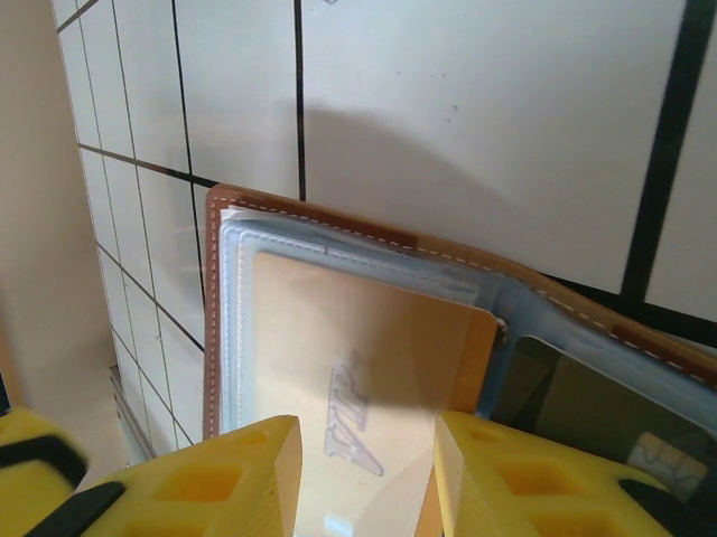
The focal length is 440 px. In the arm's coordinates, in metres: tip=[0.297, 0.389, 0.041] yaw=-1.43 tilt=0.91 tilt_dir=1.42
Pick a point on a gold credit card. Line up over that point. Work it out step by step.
Gold credit card: pixel (359, 370)
Spot straight below the gripper: (393, 423)
Gap right in the picture: about -0.009 m
Gap up in the picture: about 0.010 m
Picture right, in the arm's axes = (cos(yaw), sin(yaw)) = (cos(-1.43), sin(-1.43)) = (0.140, -0.990)
Picture up, in the arm's axes = (-sin(yaw), cos(yaw)) = (0.990, 0.140)
Move = gap right * picture right + gap up * picture up = -0.009 * (0.140, -0.990) + 0.010 * (0.990, 0.140) = (0.009, 0.010) m
New position = tip + move = (0.297, 0.389) + (0.009, 0.010) = (0.306, 0.399) m
Distance to move = sqrt(0.009^2 + 0.010^2) = 0.013 m
Lined up before moving (within 0.02 m)? 0.013 < 0.02, so yes
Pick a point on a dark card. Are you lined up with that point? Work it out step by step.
Dark card: pixel (583, 415)
Spot straight below the gripper: (393, 423)
Gap right in the picture: about 0.035 m
Gap up in the picture: about 0.014 m
Picture right, in the arm's axes = (cos(yaw), sin(yaw)) = (cos(-1.43), sin(-1.43)) = (0.140, -0.990)
Picture up, in the arm's axes = (-sin(yaw), cos(yaw)) = (0.990, 0.140)
Move = gap right * picture right + gap up * picture up = 0.035 * (0.140, -0.990) + 0.014 * (0.990, 0.140) = (0.019, -0.033) m
New position = tip + move = (0.297, 0.389) + (0.019, -0.033) = (0.316, 0.356) m
Distance to move = sqrt(0.019^2 + (-0.033)^2) = 0.038 m
Lined up (within 0.02 m)? 0.038 >= 0.02, so no
